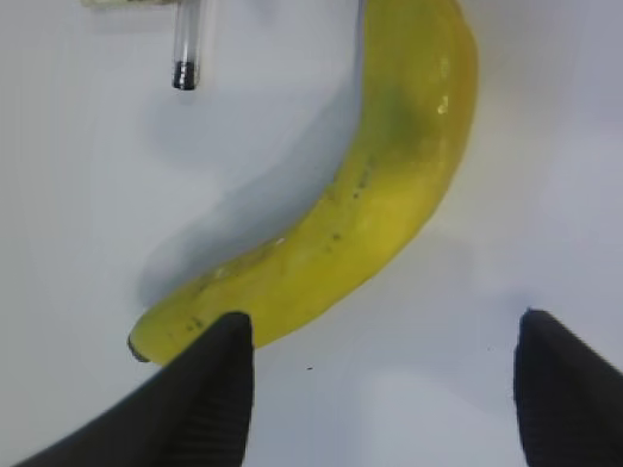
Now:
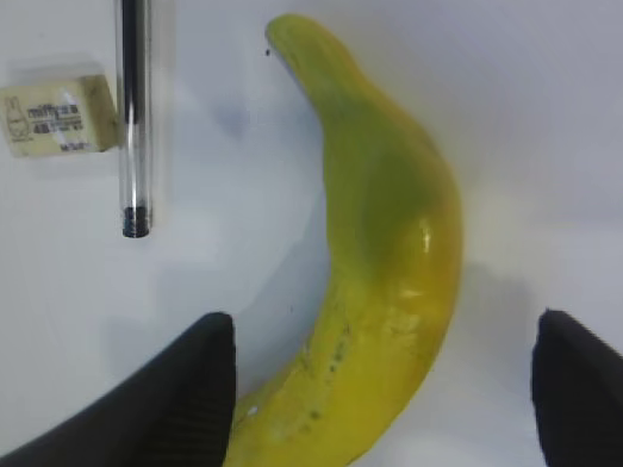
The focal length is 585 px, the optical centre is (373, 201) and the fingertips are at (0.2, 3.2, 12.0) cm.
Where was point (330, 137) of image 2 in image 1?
out of view
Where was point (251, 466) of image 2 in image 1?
[277, 286]
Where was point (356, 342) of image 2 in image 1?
[379, 172]
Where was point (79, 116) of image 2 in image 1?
out of view
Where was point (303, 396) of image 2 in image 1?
[327, 221]
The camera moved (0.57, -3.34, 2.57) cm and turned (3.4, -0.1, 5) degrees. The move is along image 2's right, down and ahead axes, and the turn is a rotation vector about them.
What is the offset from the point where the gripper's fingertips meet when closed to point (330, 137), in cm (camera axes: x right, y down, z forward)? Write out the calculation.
Match in image 1: out of view, so can't triangulate
Depth ≈ 14.6 cm
Right of the camera = (x - centre x) · depth / focal length = (330 - 373) · 14.6 / 585 = -1.1 cm
Down from the camera = (y - centre y) · depth / focal length = (137 - 201) · 14.6 / 585 = -1.6 cm
From the fingertips = (right, down, depth) - fingertips = (-1.1, -1.6, 14.6) - (0.2, 3.2, 12.0) = (-1.3, -4.8, 2.6) cm
Between the fingers? no
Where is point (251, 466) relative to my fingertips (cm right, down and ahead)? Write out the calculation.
Match in image 1: (277, 286)
Lens distortion: small
With the camera's turn undone = (277, 286) rotated by (-3.4, 0.1, -5) degrees = (286, 330)
Shift in y = 330 - 466 = -136 px
Pixels from centre = 330 - 201 = 129 px
Depth = (focal length · move down - pixels from centre · move ahead) / shift = (585 · (-3.34) - 129 · 2.57) / (-136) = (-1953.9 - 331.53) / (-136) = -2285.43 / (-136) = 16.8 cm
Right of the camera = (x - centre x) · depth / focal length = (251 - 373) · 16.8 / 585 = -3.5 cm
Down from the camera = (y - centre y) · depth / focal length = (466 - 201) · 16.8 / 585 = 7.6 cm
From the fingertips = (right, down, depth) - fingertips = (-3.5, 7.6, 16.8) - (0.2, 3.2, 12.0) = (-3.7, 4.4, 4.8) cm
Between the fingers? no
